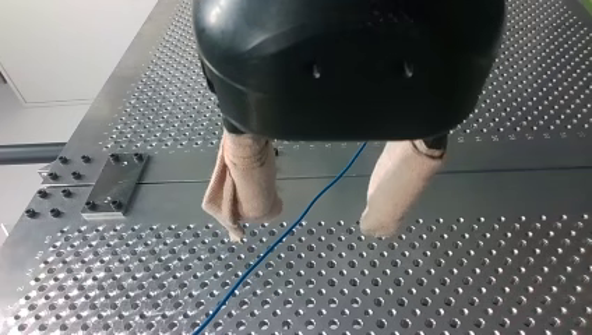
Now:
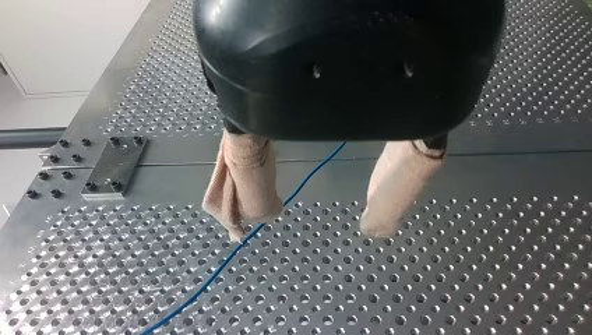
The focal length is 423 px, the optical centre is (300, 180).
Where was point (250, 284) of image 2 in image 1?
[254, 308]
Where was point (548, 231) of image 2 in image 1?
[558, 251]
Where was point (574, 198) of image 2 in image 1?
[584, 217]
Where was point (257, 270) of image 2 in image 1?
[261, 293]
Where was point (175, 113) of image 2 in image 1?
[176, 129]
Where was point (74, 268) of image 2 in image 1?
[74, 292]
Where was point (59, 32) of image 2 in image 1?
[59, 41]
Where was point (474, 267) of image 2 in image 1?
[483, 290]
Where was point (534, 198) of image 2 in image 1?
[542, 217]
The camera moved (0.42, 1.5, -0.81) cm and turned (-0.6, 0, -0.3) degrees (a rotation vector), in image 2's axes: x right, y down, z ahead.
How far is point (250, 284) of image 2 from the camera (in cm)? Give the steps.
In image 1: (254, 308)
Lens distortion: small
Without the rotation = (254, 308) rotated by (0.6, 0, 0.3) degrees = (253, 303)
Parallax in y = 303 - 284 = 19 px
Pixels from centre = 303 - 180 = 123 px
Depth = (focal length * move down - pixels from centre * move ahead) / parallax = (423 * 1.5 - 123 * (-0.81)) / 19 = (634.5 - (-99.63)) / 19 = 734.13 / 19 = 38.6 cm
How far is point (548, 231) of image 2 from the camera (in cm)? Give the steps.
In image 1: (558, 251)
Lens distortion: small
Without the rotation = (558, 251) rotated by (0.6, 0, 0.3) degrees = (557, 248)
Parallax in y = 248 - 231 = 17 px
Pixels from centre = 248 - 180 = 68 px
Depth = (focal length * move down - pixels from centre * move ahead) / parallax = (423 * 1.5 - 68 * (-0.81)) / 17 = (634.5 - (-55.08)) / 17 = 689.58 / 17 = 40.6 cm
